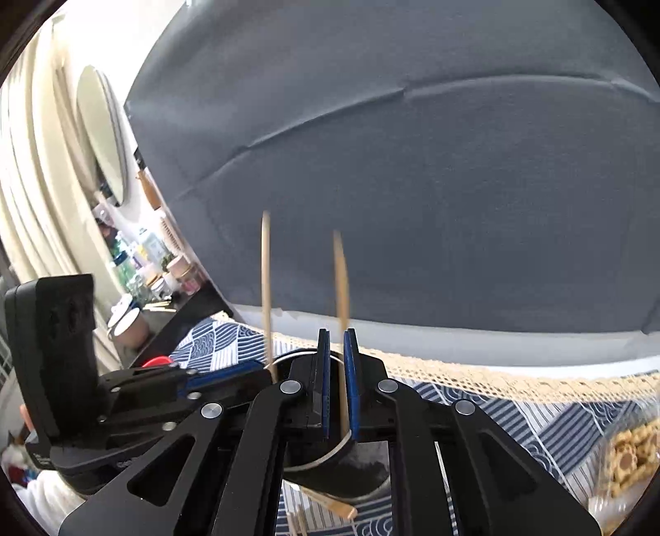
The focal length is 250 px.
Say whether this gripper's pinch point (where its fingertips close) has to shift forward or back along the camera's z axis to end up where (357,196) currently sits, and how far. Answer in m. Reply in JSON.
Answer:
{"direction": "forward", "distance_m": 0.134}

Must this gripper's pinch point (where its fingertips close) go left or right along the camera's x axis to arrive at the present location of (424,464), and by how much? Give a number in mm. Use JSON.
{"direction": "right", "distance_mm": 23}

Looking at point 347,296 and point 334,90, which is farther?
point 347,296

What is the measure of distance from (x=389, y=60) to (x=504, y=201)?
0.525 ft

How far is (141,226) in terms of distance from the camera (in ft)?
2.01

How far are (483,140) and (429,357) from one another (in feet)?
0.91

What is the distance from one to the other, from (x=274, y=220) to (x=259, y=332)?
9.56 inches

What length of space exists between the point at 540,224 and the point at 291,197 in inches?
11.19

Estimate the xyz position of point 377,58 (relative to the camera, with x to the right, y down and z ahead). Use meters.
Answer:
(0.041, -0.184, 0.156)

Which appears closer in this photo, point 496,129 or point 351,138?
point 496,129

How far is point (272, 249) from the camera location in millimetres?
395

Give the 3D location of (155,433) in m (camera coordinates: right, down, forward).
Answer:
(-0.080, 0.073, 0.079)

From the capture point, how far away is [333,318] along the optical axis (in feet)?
1.43

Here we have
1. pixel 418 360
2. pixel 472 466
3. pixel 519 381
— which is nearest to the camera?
pixel 472 466

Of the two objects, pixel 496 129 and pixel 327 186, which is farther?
pixel 327 186

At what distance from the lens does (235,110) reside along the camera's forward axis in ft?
0.84

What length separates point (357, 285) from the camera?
1.161 feet

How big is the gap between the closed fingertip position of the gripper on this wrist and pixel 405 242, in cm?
18.0

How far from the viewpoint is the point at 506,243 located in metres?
0.21

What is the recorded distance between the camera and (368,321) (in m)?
0.40

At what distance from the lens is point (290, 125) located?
0.789 ft

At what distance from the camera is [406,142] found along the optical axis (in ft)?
0.65

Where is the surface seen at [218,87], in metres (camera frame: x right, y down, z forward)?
(-0.143, -0.244, 0.242)

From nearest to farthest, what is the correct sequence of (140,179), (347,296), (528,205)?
(528,205) → (347,296) → (140,179)

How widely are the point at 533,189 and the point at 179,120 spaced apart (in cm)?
48.9

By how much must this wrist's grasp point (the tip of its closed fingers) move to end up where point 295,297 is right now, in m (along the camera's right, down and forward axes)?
(-0.061, 0.006, 0.323)

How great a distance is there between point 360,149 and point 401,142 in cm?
4.2
